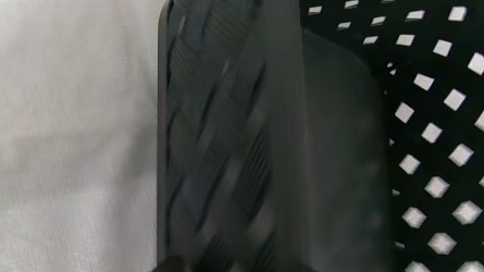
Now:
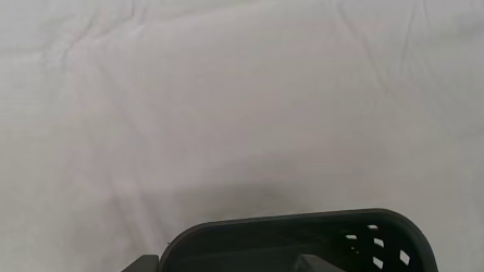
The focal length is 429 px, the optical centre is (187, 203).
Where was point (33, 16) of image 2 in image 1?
out of view
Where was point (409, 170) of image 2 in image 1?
out of view
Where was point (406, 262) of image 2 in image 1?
[479, 70]
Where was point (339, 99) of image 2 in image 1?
out of view
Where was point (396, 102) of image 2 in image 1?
out of view
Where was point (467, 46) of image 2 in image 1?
out of view
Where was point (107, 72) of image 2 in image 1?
out of view
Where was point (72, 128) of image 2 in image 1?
out of view
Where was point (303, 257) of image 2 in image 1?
on the gripper
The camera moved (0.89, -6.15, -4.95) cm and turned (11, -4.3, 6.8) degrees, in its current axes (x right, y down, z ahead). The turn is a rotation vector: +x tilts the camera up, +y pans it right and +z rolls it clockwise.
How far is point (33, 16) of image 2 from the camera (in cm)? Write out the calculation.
In image 1: out of view, so can't triangulate
Depth by eye: about 26.1 cm
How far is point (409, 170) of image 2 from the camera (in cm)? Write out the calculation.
In image 1: out of view, so can't triangulate
Depth by eye: about 26.5 cm
